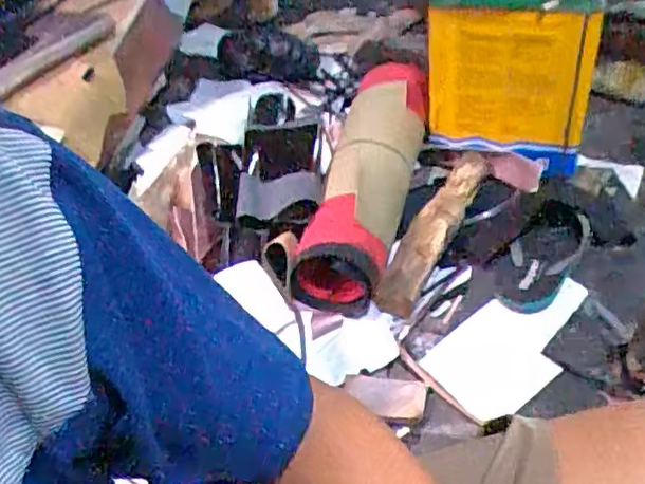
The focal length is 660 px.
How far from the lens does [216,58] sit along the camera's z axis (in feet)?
4.826

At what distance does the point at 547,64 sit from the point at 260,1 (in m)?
0.739

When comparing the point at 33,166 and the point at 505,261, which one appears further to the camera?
the point at 505,261

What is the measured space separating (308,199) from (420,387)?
0.282 m

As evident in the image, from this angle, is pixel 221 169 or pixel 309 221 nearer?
pixel 309 221

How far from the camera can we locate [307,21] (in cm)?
125.6

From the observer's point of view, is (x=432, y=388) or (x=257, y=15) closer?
(x=432, y=388)

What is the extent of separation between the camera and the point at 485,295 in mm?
916

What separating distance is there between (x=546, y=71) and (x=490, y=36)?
135mm

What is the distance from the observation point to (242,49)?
1442 mm

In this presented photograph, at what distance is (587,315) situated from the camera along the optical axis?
0.829m

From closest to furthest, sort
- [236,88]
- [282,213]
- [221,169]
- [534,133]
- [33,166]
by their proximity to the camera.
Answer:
[33,166] → [282,213] → [221,169] → [534,133] → [236,88]

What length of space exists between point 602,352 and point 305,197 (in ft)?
1.368

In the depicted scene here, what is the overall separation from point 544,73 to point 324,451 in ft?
2.555

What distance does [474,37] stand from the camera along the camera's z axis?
0.867m

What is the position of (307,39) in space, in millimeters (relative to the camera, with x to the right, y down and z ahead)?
(-31, -408, 1325)

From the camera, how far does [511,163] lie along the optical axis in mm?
986

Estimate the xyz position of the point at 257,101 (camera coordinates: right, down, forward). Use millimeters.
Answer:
(-115, -248, 1163)

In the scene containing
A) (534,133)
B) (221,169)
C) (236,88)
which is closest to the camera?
(221,169)

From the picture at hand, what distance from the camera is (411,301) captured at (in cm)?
86.5

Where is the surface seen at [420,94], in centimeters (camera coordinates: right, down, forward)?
(16.6, -25.1, 112.0)

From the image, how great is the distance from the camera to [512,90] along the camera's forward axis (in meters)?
1.003

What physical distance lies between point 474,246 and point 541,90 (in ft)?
0.925
